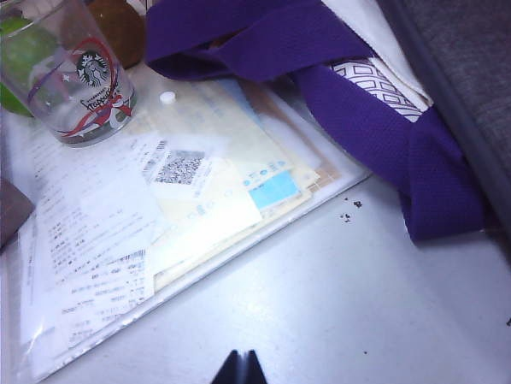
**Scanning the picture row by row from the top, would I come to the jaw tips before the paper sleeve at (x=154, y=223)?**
No.

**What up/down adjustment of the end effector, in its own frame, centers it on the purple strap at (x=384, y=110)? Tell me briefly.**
Looks like 1.7 cm up.

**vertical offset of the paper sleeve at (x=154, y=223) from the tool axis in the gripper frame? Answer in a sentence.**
Go 5.4 cm down.

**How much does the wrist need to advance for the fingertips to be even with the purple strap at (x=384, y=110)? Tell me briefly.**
About 13.7 cm, forward only.

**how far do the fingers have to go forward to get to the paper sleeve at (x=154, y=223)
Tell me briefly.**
About 13.4 cm along the axis.

